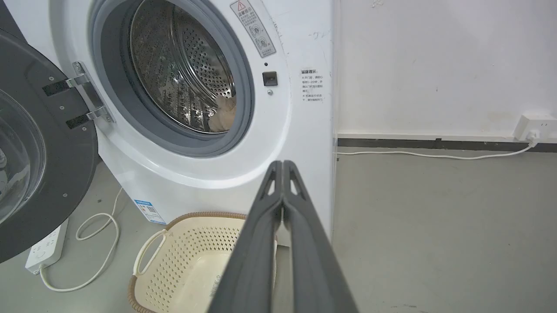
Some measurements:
Distance (the spot at pixel (467, 56), the spot at pixel (218, 144)) (inches)	32
the spot at pixel (399, 124)-the spot at pixel (218, 144) closer to camera	spot at pixel (218, 144)
spatial distance the spot at pixel (374, 114) to the spot at pixel (157, 91) (inches)	30
the spot at pixel (374, 114) vs the spot at pixel (157, 91) depth delta (inches)	12
the spot at pixel (128, 36) depth value (inches)	17
